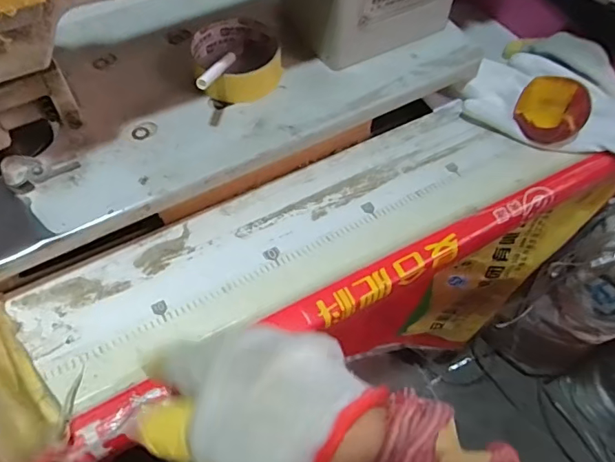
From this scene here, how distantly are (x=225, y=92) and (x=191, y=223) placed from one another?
0.394 ft

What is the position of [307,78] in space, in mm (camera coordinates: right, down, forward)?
(0, -142, 445)

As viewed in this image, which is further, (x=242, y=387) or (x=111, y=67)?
(x=111, y=67)

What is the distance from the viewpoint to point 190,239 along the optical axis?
1.352 ft

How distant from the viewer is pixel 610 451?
1038 millimetres

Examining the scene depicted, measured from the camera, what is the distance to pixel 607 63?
19.54 inches

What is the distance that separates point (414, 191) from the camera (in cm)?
45.4

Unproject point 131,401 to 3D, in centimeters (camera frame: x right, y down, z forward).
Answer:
(-12.4, 12.0, 33.7)

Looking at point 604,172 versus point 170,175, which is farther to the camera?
point 604,172

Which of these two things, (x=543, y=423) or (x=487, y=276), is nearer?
(x=487, y=276)

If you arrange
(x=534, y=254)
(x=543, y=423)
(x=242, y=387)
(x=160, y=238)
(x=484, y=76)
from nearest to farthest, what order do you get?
(x=242, y=387), (x=160, y=238), (x=484, y=76), (x=534, y=254), (x=543, y=423)

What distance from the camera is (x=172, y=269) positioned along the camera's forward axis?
396 millimetres

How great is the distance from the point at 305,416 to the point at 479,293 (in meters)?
0.579

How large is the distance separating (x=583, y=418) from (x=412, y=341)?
1.563 ft

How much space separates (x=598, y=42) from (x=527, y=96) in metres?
0.104

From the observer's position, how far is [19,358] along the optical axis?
13.51 inches

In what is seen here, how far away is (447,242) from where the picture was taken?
42.1 centimetres

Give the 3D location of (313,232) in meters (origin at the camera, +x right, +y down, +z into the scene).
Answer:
(0.005, 0.002, 0.425)

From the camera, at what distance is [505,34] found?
0.574 m

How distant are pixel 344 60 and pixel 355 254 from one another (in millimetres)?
184

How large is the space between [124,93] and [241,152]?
127 millimetres

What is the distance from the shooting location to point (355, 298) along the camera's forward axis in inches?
15.35

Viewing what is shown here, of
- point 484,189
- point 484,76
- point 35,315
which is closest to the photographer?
point 35,315
